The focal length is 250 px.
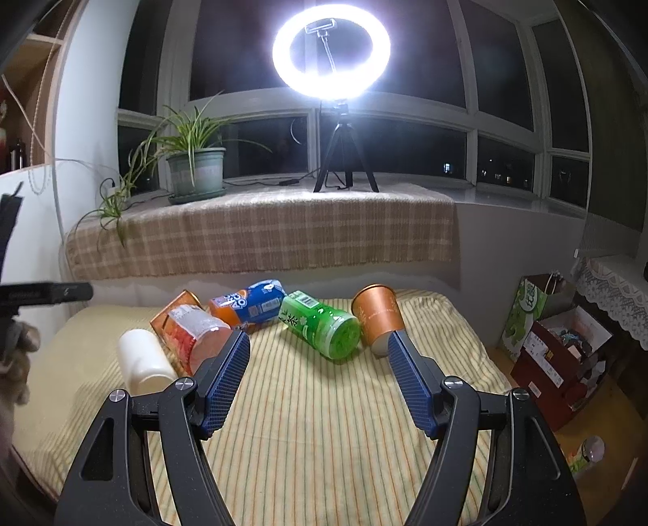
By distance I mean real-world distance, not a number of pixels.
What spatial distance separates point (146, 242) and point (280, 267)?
0.287m

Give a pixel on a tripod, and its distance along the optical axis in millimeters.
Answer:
[343, 129], 448 millimeters

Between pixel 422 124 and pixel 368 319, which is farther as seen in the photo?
pixel 422 124

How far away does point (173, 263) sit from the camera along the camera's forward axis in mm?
437

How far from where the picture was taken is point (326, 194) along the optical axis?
44.9 cm

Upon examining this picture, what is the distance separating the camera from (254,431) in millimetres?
218

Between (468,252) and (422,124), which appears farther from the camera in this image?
(422,124)

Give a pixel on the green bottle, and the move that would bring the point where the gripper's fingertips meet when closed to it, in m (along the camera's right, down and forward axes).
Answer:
[324,328], offset (0.005, 0.037, 0.173)

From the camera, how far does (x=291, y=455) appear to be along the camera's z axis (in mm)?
192

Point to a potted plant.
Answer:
(197, 172)

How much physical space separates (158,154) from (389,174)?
104.3 cm

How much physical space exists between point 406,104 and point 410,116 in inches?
2.56

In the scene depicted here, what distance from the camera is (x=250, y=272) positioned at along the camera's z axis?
0.458 metres

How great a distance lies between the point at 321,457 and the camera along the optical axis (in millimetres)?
190

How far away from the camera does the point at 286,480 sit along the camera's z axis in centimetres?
16.6

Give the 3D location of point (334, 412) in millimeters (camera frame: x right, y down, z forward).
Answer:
(16, 159, 242)

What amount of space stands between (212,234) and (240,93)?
0.926 metres

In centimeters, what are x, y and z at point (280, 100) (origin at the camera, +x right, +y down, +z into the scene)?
(-17.9, -77.3, 94.9)

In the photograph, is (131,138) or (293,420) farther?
(131,138)

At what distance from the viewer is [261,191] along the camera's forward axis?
532 mm
